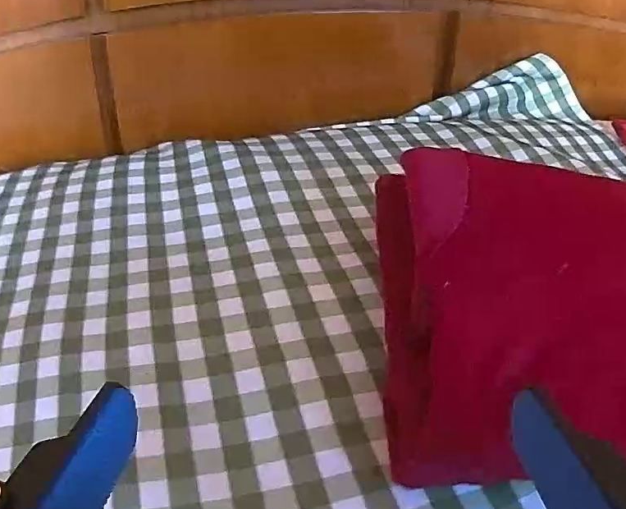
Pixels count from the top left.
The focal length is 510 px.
Input: ok so point (234,151) and point (432,222), which one is further away from the camera in this shot
Options: point (234,151) | point (432,222)
Output: point (234,151)
Input: i need the depth for point (318,400)
Options: 38.9 cm | 26.1 cm
Output: 26.1 cm
Input: How much more depth does point (79,91) have than point (584,254)?
Options: 9.9 cm | 21.6 cm
Output: 21.6 cm
Input: Work out whether point (224,226) or point (416,78) is the more distant one.
Options: point (224,226) | point (416,78)
Output: point (416,78)
Input: How far is it from point (318,400) over to point (234,151)?
Options: 28.3 cm | 16.3 cm
Output: 28.3 cm
Input: Taking depth into account, what's the distance between point (224,226) and point (79,91)?
Options: 25.3 cm | 13.6 cm
Output: 25.3 cm
